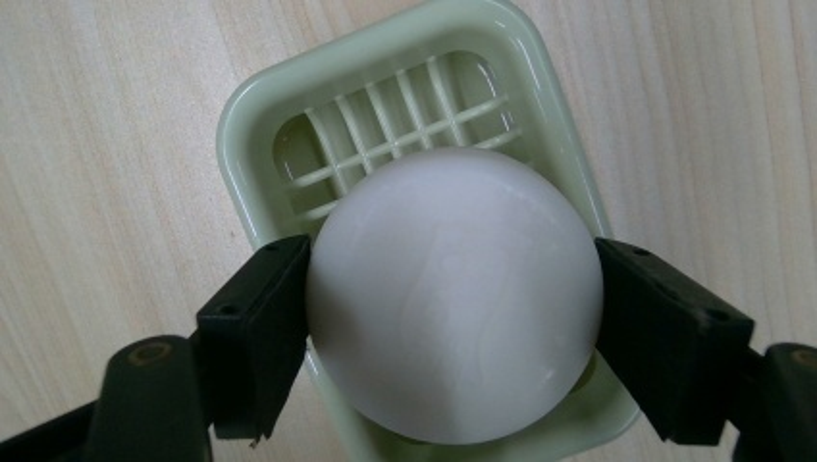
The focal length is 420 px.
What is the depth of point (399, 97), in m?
0.12
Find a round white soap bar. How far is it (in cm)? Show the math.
Pixel: (455, 283)
Opposite edges: (307, 296), (602, 296)
Size in pixels = 602 - 307 = 295 px
Actual size ≈ 5.4 cm
Distance = focal length * actual size / size in pixels = 420 * 5.4 / 295 = 7.7 cm
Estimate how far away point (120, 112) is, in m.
0.14
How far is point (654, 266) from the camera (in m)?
0.08
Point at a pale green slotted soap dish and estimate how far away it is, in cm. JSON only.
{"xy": [438, 79], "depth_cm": 11.8}
